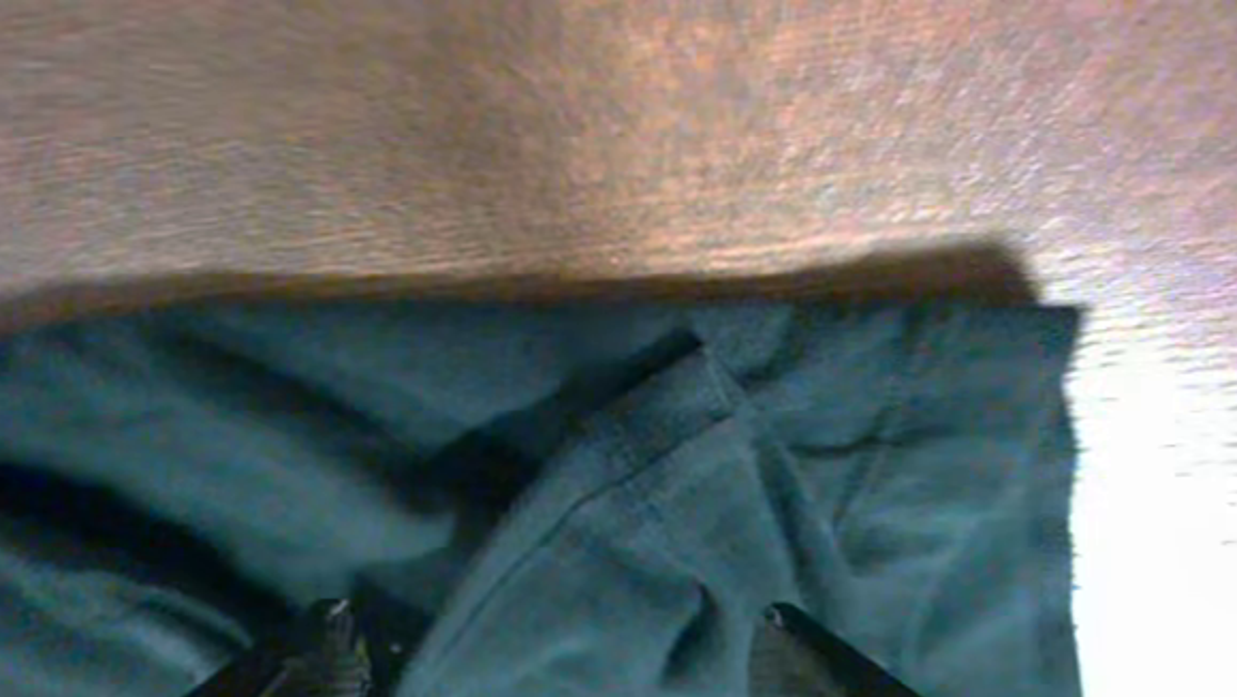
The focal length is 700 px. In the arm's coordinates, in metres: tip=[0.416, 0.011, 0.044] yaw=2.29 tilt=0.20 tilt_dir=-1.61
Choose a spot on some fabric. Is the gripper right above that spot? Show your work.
Fabric: at (567, 479)
Going straight down, the gripper lands at: (588, 487)
Offset right in the image: about -0.004 m
Offset up in the image: about 0.001 m
Image right, in the arm's axes = (cos(yaw), sin(yaw)) = (cos(2.29), sin(2.29)) = (-0.659, 0.752)
Image up, in the arm's axes = (-sin(yaw), cos(yaw)) = (-0.752, -0.659)
Move = offset right * image right + offset up * image up = -0.004 * (-0.659, 0.752) + 0.001 * (-0.752, -0.659) = (0.002, -0.004) m
Goal = tip + move = (0.416, 0.011) + (0.002, -0.004) = (0.418, 0.007) m
Length of the move = sqrt(0.002^2 + (-0.004)^2) = 0.004 m
Lined up (within 0.02 m)? 0.004 < 0.02, so yes
